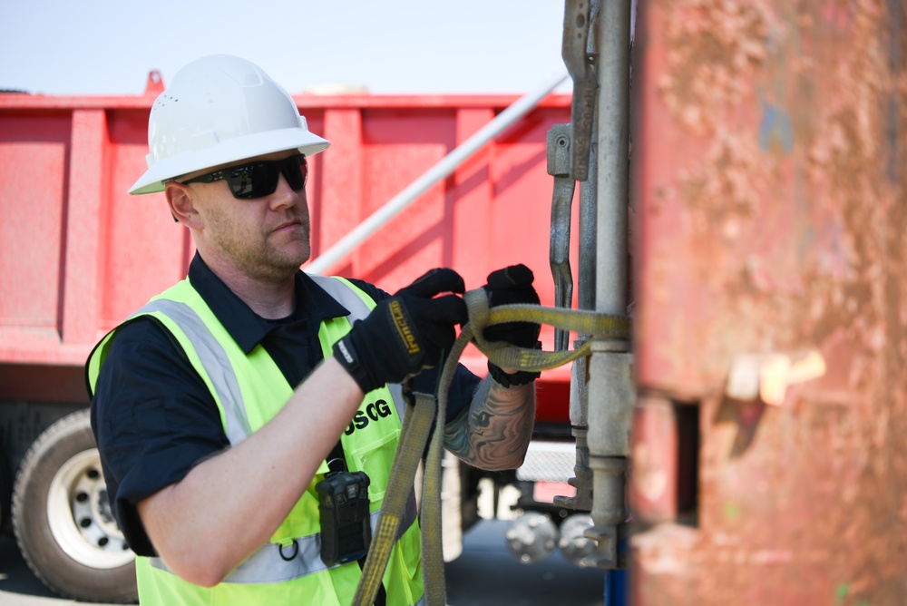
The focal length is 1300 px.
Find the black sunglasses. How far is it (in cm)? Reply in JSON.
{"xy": [259, 176], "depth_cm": 203.1}
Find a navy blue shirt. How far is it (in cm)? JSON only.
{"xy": [183, 406], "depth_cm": 173.2}
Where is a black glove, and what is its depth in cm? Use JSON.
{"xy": [404, 331], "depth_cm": 168.2}
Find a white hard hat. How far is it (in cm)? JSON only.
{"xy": [219, 120], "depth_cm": 206.6}
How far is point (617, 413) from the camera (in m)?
1.42
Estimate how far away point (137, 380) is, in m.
1.75
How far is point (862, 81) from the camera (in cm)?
122.3
